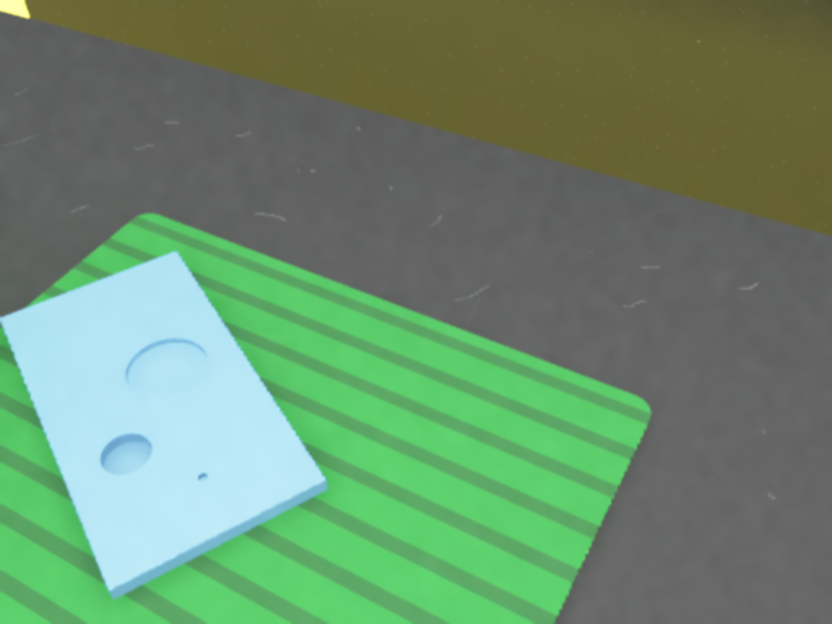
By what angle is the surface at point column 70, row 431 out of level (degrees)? 0
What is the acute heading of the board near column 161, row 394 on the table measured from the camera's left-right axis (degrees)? 58
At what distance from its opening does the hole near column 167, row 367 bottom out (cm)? 0.3
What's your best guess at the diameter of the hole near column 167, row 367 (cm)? 4.4
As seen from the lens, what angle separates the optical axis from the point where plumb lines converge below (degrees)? 45
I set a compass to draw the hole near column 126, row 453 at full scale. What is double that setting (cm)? 2.5
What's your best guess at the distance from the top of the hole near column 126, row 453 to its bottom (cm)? 0.7
